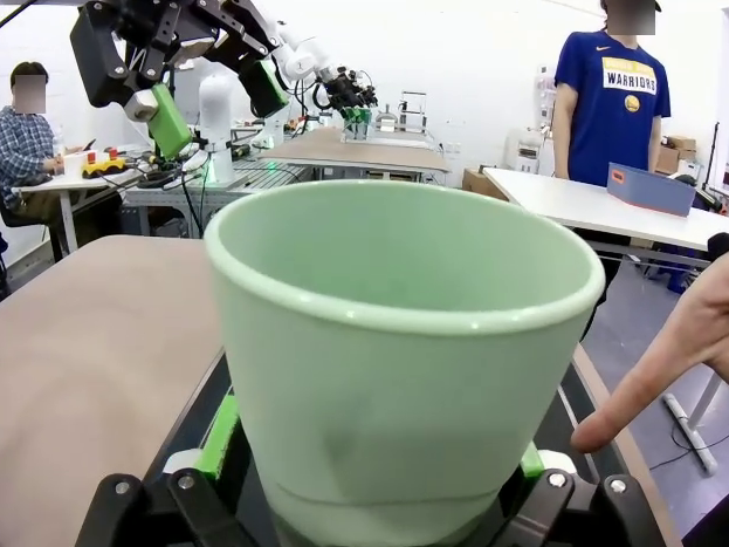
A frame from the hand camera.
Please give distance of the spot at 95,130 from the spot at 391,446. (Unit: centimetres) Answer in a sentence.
The spot at 95,130 and the spot at 391,446 sit about 375.2 cm from each other.
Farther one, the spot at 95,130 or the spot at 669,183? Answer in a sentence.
As for the spot at 95,130 and the spot at 669,183, the farther away is the spot at 95,130.
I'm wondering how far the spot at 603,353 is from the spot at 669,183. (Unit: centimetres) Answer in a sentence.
As the crow flies, the spot at 669,183 to the spot at 603,353 is 120.4 cm.
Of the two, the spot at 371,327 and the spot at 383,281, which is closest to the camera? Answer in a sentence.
When the spot at 371,327 and the spot at 383,281 are compared by distance to the camera, the closer is the spot at 371,327.
